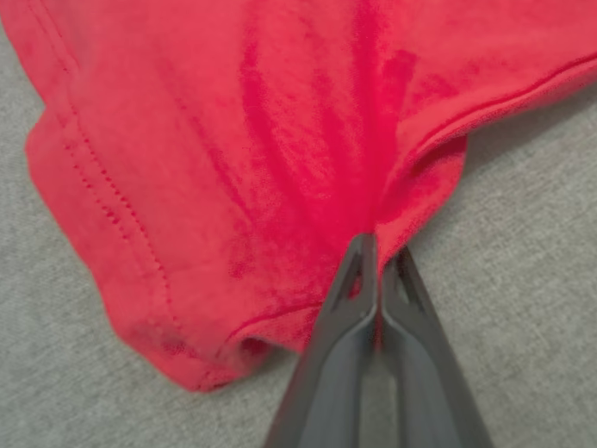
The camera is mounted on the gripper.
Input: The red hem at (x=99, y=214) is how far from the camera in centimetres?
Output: 10.6
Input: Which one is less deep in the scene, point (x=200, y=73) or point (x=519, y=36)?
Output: point (x=519, y=36)
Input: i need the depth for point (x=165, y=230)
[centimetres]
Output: 10.1
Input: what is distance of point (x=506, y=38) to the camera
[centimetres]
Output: 10.0
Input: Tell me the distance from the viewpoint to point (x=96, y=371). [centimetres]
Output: 10.5
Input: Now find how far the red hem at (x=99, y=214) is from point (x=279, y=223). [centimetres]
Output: 4.1
